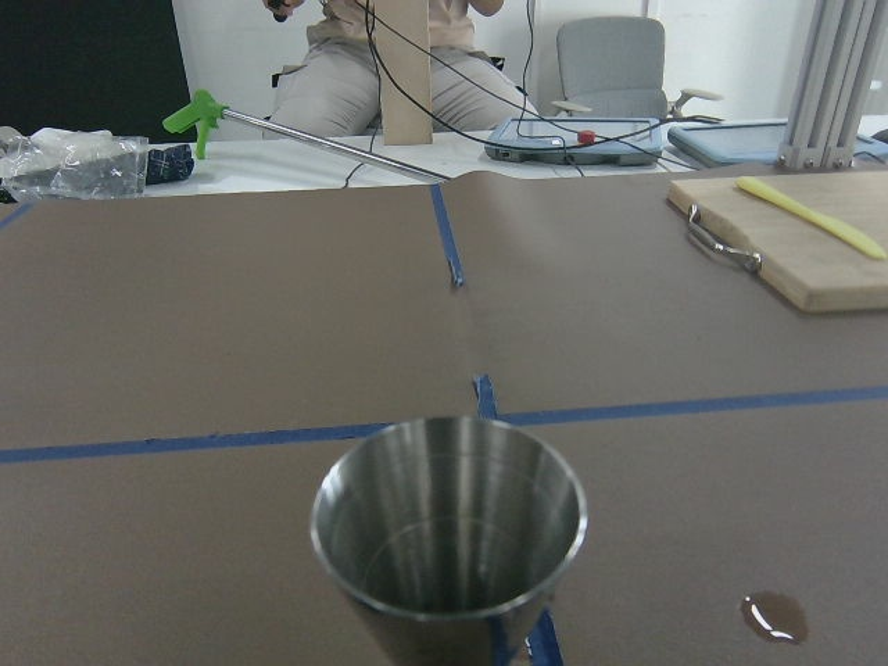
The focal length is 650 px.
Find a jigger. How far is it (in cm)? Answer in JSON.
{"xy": [448, 521], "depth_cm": 13.8}
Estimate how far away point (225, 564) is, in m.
0.248
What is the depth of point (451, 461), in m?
0.134
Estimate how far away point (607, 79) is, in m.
2.341
